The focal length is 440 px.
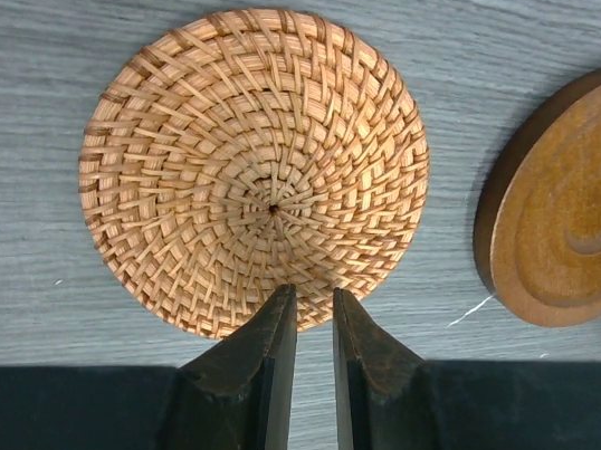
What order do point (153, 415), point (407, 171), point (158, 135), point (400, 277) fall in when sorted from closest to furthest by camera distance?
point (153, 415) → point (158, 135) → point (407, 171) → point (400, 277)

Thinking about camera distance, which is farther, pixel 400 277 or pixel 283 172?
pixel 400 277

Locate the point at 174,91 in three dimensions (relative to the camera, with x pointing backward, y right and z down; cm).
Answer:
(-11.6, -3.3, -3.5)

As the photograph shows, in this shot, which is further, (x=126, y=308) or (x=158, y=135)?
(x=126, y=308)

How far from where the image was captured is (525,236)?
162 mm

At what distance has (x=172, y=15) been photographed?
113 millimetres

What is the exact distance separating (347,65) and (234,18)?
33 mm

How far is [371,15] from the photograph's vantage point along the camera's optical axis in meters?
0.124

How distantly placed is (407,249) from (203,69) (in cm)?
9.4

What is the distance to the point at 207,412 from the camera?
4.3 centimetres

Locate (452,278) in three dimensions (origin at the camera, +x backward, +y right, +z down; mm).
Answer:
(-174, 62, 22)

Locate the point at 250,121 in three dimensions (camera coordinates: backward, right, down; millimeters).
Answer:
(-124, -14, -29)

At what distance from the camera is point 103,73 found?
0.378 feet

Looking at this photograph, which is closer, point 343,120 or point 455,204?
point 343,120

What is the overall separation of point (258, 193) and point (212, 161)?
1.7 cm

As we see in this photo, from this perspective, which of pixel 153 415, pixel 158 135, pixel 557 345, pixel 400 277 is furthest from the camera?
pixel 557 345

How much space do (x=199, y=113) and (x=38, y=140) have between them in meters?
0.043

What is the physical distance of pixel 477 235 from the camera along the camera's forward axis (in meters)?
0.164

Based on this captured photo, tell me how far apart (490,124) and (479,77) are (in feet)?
0.056

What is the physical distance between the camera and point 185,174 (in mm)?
126

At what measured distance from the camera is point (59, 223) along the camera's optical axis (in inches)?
5.06

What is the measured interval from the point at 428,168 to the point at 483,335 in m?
0.095

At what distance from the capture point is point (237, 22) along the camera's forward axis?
0.371 ft
